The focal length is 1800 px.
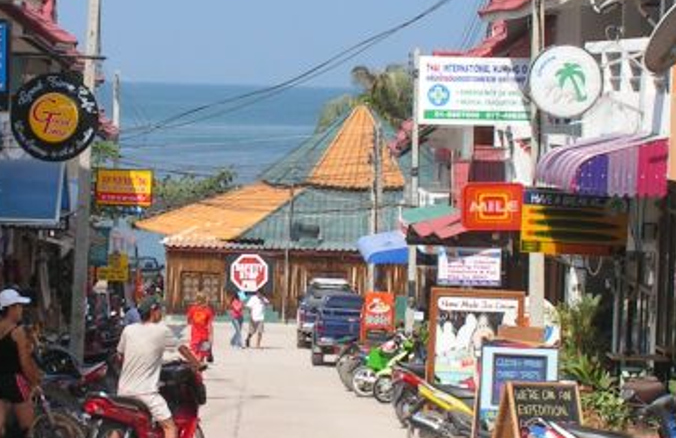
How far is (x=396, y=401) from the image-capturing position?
26186 millimetres

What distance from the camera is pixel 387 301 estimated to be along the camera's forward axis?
128 ft

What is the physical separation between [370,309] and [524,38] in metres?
6.84

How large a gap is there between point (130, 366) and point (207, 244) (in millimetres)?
40429

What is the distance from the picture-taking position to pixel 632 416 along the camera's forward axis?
19.4m

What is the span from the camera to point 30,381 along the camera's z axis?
16.1 meters

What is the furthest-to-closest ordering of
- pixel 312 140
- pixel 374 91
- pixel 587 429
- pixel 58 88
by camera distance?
pixel 312 140 → pixel 374 91 → pixel 58 88 → pixel 587 429

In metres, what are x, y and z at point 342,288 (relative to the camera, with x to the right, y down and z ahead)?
(0.13, 2.00, 51.78)

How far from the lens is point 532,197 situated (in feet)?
85.6

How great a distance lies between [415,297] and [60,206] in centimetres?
1250

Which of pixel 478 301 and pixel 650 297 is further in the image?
pixel 650 297

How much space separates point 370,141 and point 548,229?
43.9 m

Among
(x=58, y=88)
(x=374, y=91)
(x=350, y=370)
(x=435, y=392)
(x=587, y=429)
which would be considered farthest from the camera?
(x=374, y=91)

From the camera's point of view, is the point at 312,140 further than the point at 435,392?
Yes

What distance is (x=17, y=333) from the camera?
15.6m

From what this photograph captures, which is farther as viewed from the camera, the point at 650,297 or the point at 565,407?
the point at 650,297

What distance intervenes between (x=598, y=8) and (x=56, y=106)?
329 inches

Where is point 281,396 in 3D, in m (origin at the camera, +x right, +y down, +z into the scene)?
(-0.99, 3.10, 31.55)

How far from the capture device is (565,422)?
15.8 m

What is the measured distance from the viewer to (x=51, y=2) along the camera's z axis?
45499 mm

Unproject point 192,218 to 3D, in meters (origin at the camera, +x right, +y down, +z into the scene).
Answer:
(-4.95, -0.03, 61.09)

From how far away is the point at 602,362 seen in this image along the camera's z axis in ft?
91.8

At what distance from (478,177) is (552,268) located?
9.62ft
